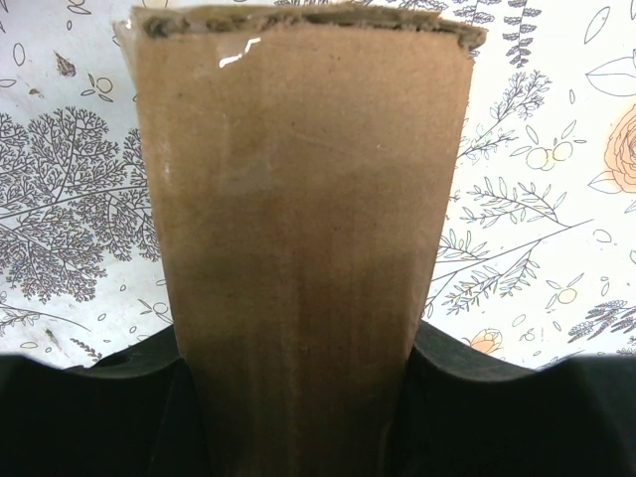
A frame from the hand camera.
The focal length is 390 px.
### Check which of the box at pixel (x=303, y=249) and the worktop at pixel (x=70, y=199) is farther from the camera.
the worktop

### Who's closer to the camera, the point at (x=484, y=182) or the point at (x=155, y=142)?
the point at (x=155, y=142)

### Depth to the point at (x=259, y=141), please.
6.4 centimeters

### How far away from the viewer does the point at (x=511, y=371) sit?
6.5 centimeters

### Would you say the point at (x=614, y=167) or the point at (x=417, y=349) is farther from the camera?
the point at (x=614, y=167)

